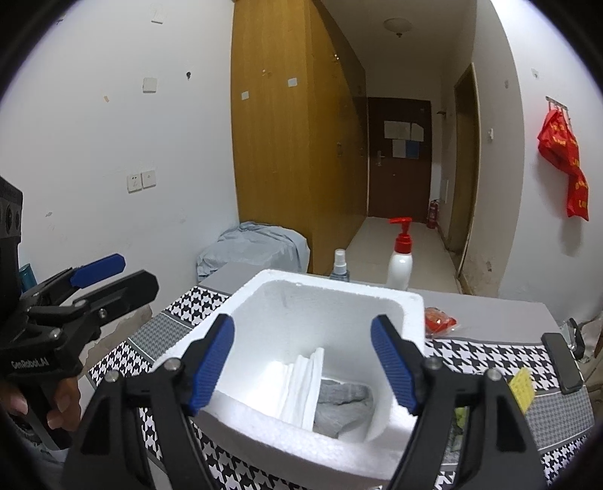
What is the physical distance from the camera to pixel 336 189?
1.94 metres

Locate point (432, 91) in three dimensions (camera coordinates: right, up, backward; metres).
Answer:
(2.037, 2.583, -2.479)

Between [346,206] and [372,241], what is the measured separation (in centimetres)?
71.5

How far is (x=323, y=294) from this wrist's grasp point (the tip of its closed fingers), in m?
0.11

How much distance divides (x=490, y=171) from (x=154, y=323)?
201.3cm

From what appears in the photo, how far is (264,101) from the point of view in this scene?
125.1 cm

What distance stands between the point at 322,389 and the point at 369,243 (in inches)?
104.39

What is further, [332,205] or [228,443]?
[332,205]

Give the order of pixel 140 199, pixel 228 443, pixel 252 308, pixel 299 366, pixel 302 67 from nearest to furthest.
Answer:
pixel 228 443 → pixel 252 308 → pixel 299 366 → pixel 140 199 → pixel 302 67

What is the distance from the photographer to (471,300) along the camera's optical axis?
0.42 meters

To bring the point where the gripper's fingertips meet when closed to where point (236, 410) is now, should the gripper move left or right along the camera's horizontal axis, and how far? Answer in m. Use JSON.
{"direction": "left", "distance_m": 0.039}

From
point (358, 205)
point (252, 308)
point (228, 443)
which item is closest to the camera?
point (228, 443)

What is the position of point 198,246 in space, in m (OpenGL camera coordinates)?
(-0.657, 0.066, -1.357)

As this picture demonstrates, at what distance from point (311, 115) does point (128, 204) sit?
3.798ft

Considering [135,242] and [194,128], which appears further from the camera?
[194,128]

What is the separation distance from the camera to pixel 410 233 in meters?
3.02

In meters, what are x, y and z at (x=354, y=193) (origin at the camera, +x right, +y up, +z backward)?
(0.628, 0.758, -2.657)

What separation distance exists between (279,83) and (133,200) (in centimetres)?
110.4

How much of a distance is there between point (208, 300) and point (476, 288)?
5.888 ft

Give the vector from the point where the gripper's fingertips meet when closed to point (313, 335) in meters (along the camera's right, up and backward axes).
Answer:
(0.012, -0.055, -0.130)

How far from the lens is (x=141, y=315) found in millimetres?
993

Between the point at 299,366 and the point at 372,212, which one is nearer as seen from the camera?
the point at 299,366

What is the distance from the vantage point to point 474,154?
183.2 cm

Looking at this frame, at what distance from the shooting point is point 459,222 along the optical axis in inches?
87.63

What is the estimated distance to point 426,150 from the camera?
116.55 inches

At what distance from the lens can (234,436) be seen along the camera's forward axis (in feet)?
0.34

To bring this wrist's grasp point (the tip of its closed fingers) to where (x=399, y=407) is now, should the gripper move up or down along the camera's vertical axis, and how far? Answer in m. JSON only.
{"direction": "down", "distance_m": 0.050}
